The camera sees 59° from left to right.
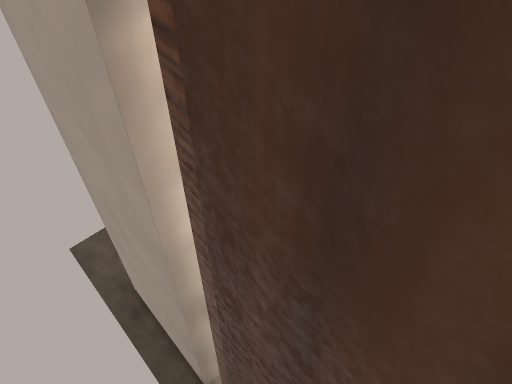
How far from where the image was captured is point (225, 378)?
238.9 centimetres

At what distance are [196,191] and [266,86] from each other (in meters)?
0.516

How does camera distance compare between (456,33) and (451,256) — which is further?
(451,256)

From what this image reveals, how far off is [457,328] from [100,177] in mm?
1329

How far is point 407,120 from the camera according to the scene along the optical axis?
418 millimetres

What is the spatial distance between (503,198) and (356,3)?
208mm

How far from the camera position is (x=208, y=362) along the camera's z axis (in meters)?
2.386

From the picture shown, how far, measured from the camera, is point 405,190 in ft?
1.546

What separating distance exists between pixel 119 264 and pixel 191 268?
5.682 ft

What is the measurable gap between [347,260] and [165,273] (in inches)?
40.43

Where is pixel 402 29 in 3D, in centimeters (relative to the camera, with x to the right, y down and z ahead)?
(12.0, -13.3, 37.0)

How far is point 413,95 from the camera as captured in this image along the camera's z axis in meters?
0.397

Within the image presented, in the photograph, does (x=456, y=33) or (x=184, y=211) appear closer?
(x=456, y=33)

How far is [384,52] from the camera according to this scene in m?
0.397

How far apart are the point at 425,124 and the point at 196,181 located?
2.210 ft

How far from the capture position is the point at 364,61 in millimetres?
422

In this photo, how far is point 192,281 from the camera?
162.3 cm

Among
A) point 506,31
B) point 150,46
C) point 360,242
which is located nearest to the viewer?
point 506,31

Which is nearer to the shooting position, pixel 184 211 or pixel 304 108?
pixel 304 108

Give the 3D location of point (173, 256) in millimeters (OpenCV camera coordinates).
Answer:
(-258, 202, 1416)

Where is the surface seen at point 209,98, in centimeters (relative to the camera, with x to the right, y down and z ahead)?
(-7.5, -15.1, 73.1)

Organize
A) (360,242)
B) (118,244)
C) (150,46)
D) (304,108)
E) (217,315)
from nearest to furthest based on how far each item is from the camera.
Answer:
(304,108) < (360,242) < (150,46) < (217,315) < (118,244)

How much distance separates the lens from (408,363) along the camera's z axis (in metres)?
0.668
